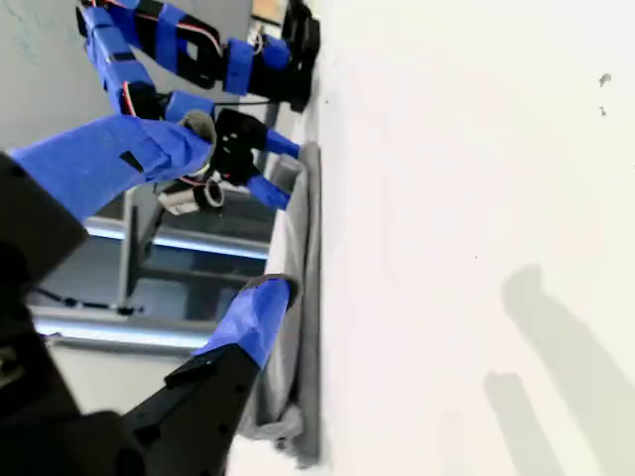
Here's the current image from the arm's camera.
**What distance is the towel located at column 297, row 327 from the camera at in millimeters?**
382 millimetres.

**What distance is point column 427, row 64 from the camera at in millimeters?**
253 millimetres.

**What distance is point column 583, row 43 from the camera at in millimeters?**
143 millimetres.

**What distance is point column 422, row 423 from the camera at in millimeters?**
197 millimetres.

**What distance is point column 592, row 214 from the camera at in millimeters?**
127 millimetres.

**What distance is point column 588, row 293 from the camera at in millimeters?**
124 millimetres.

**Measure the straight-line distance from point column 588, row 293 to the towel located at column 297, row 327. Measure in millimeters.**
282 millimetres.

